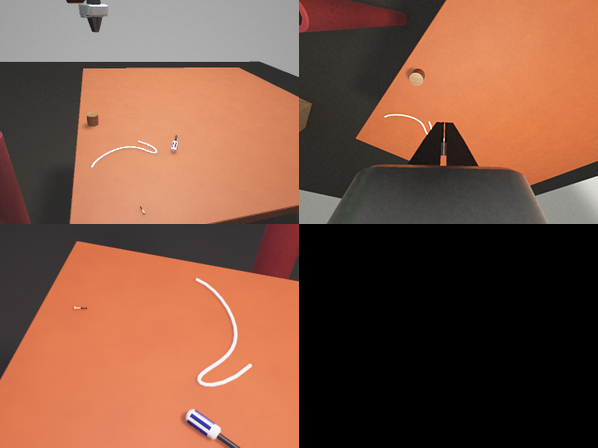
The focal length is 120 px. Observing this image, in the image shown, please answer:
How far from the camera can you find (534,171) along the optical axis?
800 millimetres

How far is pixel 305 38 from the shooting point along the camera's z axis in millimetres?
1130

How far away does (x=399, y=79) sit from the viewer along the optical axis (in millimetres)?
411

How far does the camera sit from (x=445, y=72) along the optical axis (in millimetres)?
400

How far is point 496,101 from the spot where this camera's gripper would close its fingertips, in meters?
0.40

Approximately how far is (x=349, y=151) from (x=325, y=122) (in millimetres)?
694

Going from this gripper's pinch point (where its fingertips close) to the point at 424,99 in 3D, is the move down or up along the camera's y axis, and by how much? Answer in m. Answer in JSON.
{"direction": "up", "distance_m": 0.066}

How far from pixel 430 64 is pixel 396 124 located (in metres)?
0.30

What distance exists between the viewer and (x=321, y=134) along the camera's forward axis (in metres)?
1.88

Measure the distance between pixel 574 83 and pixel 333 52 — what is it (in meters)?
1.83

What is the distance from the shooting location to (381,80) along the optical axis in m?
1.39

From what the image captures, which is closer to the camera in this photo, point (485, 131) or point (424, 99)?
point (424, 99)

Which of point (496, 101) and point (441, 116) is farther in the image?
point (441, 116)

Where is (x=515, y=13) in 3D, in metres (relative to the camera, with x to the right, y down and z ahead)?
(0.173, -0.254, 0.314)

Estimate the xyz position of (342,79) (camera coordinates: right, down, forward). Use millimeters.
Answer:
(-1180, -370, 1363)

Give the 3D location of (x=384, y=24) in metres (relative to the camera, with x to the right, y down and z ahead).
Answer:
(-0.364, -0.500, 0.693)

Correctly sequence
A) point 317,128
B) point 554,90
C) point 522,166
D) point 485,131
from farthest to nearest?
point 317,128 → point 522,166 → point 485,131 → point 554,90

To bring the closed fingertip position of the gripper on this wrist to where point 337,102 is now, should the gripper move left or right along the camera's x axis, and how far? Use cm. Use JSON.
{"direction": "left", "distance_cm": 140.8}

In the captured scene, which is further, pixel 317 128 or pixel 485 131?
pixel 317 128

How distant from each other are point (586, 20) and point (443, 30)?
38.2 cm

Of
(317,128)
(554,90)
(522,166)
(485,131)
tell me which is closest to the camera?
(554,90)

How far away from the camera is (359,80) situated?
1380mm

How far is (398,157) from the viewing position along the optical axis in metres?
2.28

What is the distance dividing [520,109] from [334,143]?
2.69 m

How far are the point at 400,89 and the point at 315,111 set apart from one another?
1.99 m

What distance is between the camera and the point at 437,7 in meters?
1.02

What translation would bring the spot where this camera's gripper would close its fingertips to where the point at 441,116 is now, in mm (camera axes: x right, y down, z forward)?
(-27, 2, 389)
